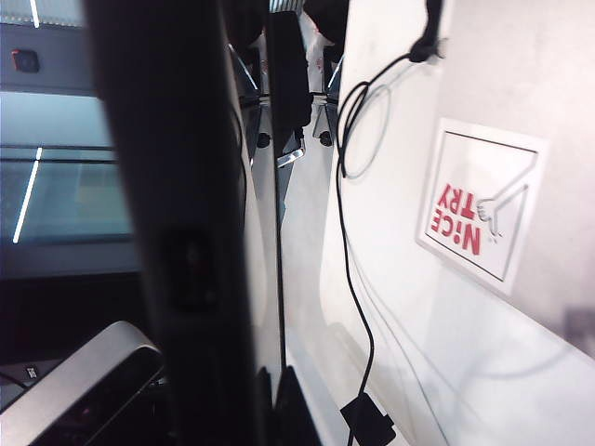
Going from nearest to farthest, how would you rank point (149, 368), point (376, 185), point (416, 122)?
point (149, 368), point (416, 122), point (376, 185)

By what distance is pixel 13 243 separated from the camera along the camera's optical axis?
334.1 centimetres

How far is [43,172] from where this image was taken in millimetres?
3154

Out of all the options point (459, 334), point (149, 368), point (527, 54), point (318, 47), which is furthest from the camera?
point (318, 47)

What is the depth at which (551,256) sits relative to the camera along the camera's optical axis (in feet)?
0.715

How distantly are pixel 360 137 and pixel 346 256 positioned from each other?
133mm

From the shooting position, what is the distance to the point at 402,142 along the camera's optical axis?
14.48 inches

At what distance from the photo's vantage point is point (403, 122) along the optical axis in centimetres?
36.5

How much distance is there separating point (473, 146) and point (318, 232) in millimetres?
1743

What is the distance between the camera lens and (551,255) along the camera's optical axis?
8.58 inches

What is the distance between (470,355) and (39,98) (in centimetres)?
307.1

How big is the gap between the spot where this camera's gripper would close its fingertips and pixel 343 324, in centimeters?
41.0

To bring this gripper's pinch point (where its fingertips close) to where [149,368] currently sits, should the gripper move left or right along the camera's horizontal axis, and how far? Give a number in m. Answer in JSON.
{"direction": "left", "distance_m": 0.062}

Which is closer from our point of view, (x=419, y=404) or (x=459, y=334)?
(x=459, y=334)

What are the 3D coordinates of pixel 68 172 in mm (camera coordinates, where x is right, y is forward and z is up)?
(-1771, 3209, 372)

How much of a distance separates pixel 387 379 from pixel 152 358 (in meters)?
0.274

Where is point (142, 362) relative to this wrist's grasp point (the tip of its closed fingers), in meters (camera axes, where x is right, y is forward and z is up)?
(-0.063, 0.094, -0.026)

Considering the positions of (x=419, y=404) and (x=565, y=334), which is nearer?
(x=565, y=334)

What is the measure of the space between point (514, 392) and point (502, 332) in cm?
3.6

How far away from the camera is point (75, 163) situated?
10.461ft

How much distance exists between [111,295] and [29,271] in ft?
2.755

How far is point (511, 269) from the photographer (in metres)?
0.243

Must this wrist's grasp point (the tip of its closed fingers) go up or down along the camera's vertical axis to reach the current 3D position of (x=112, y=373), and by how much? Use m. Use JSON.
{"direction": "down", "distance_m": 0.026}

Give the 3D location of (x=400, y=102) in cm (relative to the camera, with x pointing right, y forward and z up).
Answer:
(8.5, 36.8, 10.3)

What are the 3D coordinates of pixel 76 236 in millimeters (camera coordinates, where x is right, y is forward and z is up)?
(-1839, 3454, -121)

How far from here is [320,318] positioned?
1.839 ft

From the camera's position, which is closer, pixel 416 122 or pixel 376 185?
pixel 416 122
